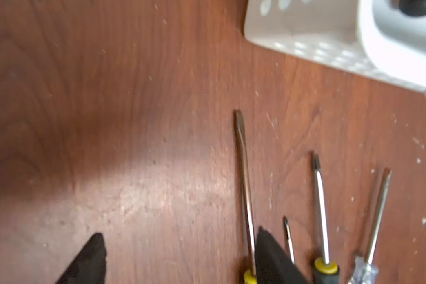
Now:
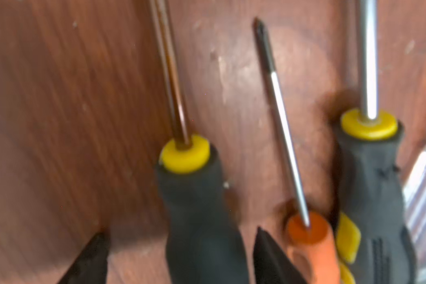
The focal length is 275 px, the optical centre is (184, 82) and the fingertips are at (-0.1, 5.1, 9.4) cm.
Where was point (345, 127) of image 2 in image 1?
[316, 266]
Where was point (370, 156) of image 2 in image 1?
[328, 282]
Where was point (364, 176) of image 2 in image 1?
out of view
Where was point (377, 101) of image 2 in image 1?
[328, 254]
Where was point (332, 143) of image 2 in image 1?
[311, 274]
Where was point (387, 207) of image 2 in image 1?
out of view
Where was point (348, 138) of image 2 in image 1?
[318, 272]
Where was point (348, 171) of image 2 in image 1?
out of view
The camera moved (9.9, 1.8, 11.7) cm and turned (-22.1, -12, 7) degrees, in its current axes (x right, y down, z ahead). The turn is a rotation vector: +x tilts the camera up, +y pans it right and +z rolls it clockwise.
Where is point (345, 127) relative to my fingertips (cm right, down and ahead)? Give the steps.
Same point in image 1: (316, 266)
Lens distortion: small, but non-square pixels can throw off triangulation
Depth by eye ≈ 8.9 cm
Right of the camera = (x − centre x) × depth / focal length = (345 − 184) × 8.9 / 275 = 5.2 cm
Down from the camera = (y − centre y) × depth / focal length = (127 − 82) × 8.9 / 275 = 1.5 cm
Offset = (right, down, depth) − fingertips = (5.2, 1.5, 8.9) − (-0.1, 5.1, 9.4) = (5.3, -3.6, -0.5) cm
Between the fingers? no
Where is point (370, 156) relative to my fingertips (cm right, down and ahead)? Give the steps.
Same point in image 1: (328, 282)
Lens distortion: small, but non-square pixels can throw off triangulation
Depth by eye ≈ 8.6 cm
Right of the camera ≈ 5.8 cm
Down from the camera ≈ 2.1 cm
Offset = (right, down, depth) − fingertips = (5.8, 2.1, 8.6) − (-0.1, 5.1, 9.4) = (5.9, -3.0, -0.8) cm
Between the fingers? no
